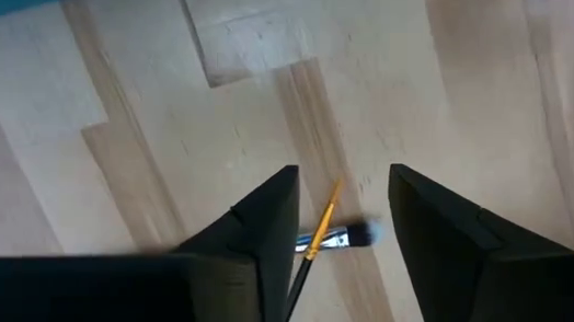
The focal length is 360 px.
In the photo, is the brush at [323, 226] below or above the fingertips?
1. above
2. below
2.
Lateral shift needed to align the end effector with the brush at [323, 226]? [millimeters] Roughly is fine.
8mm to the left.
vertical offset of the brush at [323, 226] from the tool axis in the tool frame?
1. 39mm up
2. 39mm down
2.
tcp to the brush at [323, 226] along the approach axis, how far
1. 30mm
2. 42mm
1.
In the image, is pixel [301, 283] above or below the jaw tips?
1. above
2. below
2.
